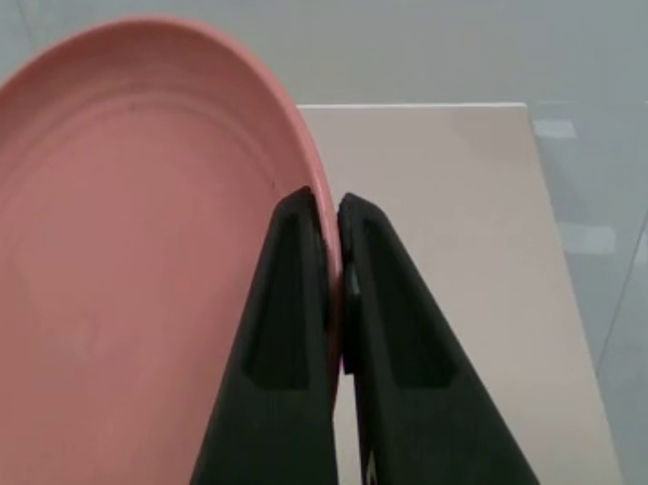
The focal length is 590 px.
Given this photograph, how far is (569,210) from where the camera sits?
78.0 cm

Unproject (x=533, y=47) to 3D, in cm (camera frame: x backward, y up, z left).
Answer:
(-66.1, 21.7, -23.2)

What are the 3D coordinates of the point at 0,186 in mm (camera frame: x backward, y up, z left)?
(-170, 17, 98)

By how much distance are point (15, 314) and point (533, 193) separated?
18.13 inches

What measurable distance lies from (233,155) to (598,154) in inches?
27.15

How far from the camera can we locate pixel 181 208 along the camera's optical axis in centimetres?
14.9

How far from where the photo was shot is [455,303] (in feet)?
1.418

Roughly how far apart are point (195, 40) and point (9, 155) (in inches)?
2.89

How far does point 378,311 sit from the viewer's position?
0.090 metres

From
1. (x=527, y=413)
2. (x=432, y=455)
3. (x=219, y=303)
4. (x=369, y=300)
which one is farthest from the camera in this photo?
(x=527, y=413)

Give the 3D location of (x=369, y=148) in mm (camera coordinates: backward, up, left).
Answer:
(-611, 97, -45)

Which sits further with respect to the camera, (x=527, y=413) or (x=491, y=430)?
(x=527, y=413)

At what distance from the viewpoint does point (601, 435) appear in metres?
0.344

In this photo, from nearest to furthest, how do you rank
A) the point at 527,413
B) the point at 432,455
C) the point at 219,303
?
1. the point at 432,455
2. the point at 219,303
3. the point at 527,413

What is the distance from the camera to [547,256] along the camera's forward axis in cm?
46.3

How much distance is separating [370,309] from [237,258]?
0.055 m

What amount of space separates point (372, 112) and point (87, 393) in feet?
1.869

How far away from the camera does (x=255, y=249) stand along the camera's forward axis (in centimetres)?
13.5

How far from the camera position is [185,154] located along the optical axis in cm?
14.9

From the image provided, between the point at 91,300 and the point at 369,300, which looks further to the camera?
the point at 91,300

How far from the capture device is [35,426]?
154 mm

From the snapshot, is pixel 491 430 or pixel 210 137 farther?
pixel 210 137

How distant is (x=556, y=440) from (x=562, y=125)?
467 mm
